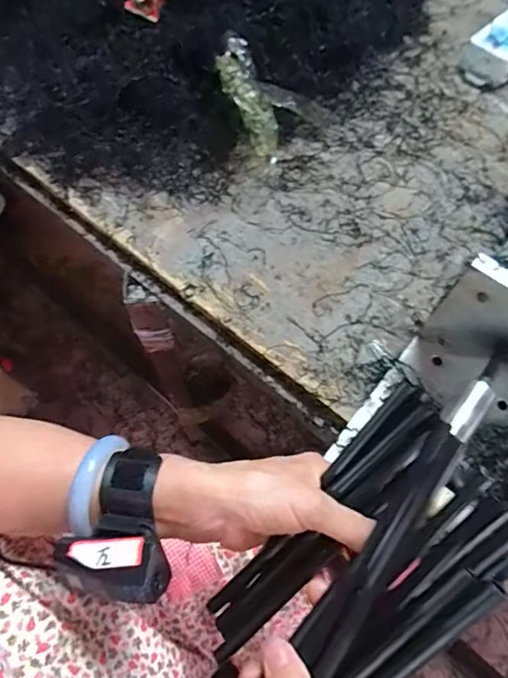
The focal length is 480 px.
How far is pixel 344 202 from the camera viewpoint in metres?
0.501

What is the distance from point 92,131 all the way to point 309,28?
255 millimetres

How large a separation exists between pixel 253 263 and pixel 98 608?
0.317 m

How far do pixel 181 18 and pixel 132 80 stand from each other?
9.2cm

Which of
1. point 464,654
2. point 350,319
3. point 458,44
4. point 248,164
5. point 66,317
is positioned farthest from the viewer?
point 66,317

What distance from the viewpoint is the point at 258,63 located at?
0.492m

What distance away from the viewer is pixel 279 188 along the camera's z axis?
0.505m

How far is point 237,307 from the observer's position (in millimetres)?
448

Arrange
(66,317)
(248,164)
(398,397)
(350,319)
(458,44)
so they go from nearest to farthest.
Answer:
(398,397)
(350,319)
(248,164)
(458,44)
(66,317)

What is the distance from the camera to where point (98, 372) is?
1236 millimetres

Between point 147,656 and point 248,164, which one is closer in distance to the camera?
point 147,656

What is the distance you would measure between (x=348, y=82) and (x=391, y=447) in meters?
0.439

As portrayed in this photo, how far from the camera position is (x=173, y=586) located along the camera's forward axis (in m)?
0.408

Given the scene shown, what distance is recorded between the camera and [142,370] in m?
1.220

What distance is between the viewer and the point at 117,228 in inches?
19.06

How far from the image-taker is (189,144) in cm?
50.0

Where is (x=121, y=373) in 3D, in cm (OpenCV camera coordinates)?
(-34.3, 8.8, 122.5)

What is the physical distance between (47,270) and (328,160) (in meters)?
1.047

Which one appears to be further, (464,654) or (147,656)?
(464,654)

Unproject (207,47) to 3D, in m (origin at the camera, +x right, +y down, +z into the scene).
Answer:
(-0.048, -0.297, 0.490)

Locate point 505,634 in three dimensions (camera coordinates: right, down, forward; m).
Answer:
(0.500, 0.590, 0.989)

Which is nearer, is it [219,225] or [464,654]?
[219,225]

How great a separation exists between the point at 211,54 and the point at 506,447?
1.497 ft
